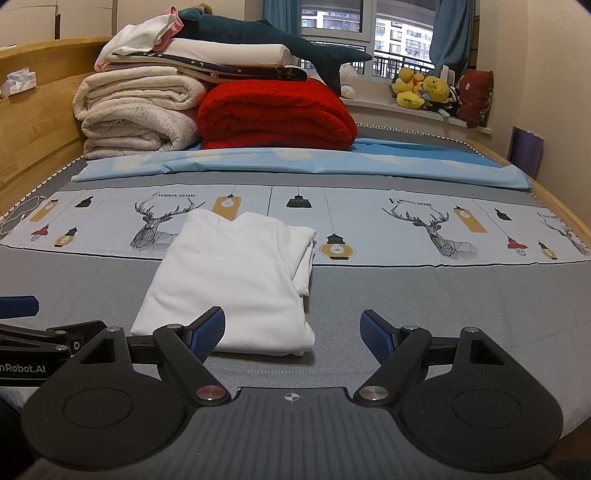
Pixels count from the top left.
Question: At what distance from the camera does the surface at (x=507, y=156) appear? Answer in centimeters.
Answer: Maybe 115.1 centimeters.

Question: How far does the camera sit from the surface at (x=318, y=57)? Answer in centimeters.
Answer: Close to 89.0 centimeters.

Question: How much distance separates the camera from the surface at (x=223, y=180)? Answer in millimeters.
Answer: Approximately 729 millimeters.

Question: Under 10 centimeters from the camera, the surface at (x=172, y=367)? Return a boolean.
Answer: true

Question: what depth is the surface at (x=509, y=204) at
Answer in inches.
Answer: Somewhere near 28.0 inches.

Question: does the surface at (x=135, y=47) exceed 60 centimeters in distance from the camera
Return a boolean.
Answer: true

